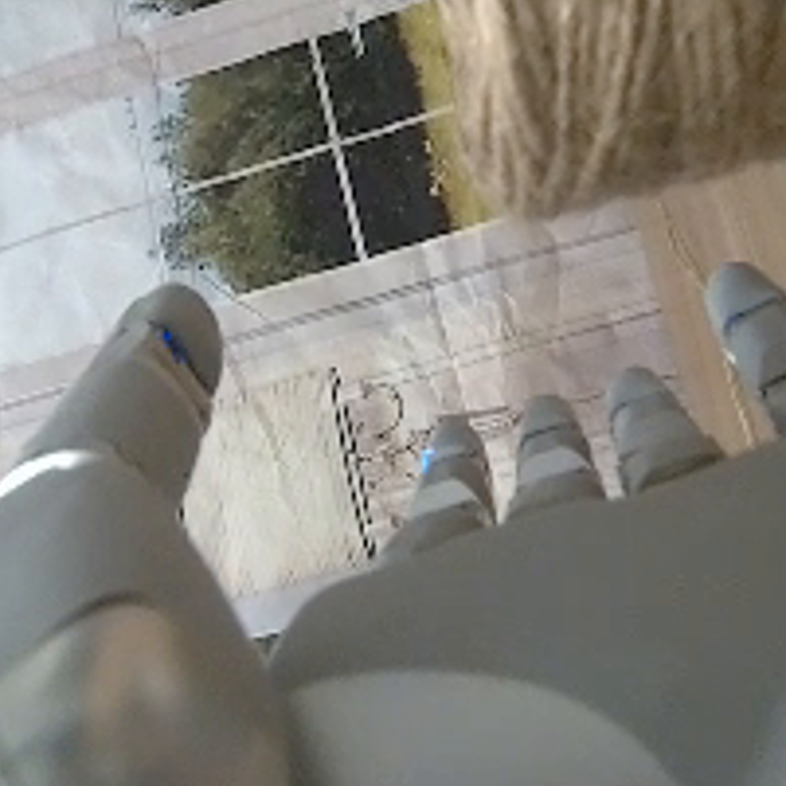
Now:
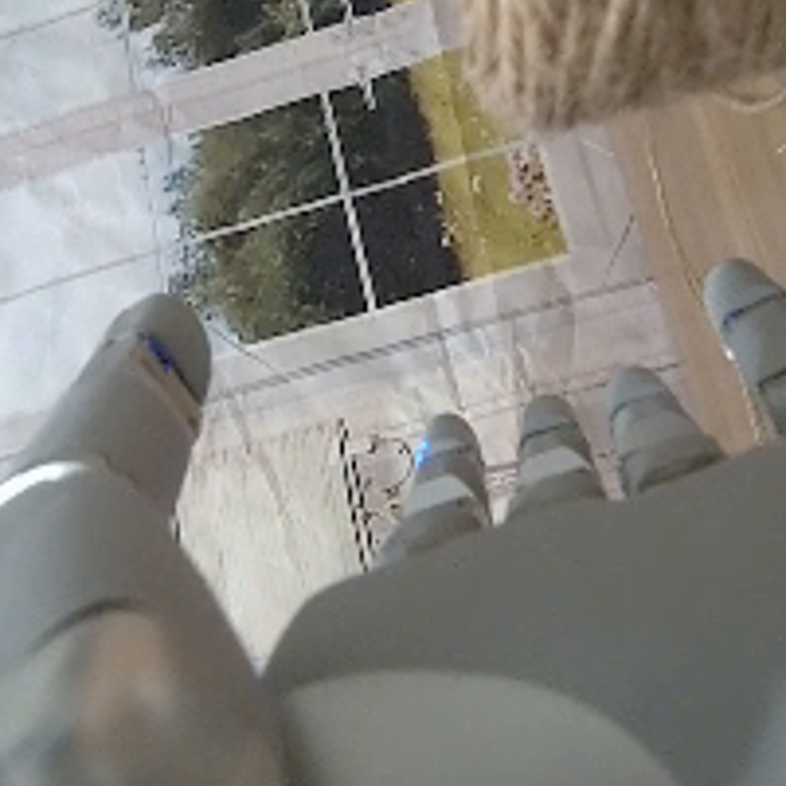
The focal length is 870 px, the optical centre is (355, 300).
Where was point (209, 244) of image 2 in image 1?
[201, 194]
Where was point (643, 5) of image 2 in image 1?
[624, 145]
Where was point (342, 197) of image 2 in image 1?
[330, 146]
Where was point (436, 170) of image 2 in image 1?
[423, 118]
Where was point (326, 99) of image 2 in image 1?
[315, 45]
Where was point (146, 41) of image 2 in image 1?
out of view
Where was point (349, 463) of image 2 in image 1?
[341, 409]
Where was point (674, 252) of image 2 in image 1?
[658, 207]
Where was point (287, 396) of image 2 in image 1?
[280, 345]
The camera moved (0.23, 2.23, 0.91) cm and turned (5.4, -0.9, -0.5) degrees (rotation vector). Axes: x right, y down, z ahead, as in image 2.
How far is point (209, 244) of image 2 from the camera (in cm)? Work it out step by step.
Same point in image 1: (201, 194)
Lens distortion: small, but non-square pixels can throw off triangulation
Depth by eye ≈ 57.1 cm
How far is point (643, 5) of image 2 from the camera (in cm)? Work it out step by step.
Same point in image 1: (624, 145)
Lens distortion: small, but non-square pixels can throw off triangulation
Depth by eye ≈ 9.4 cm
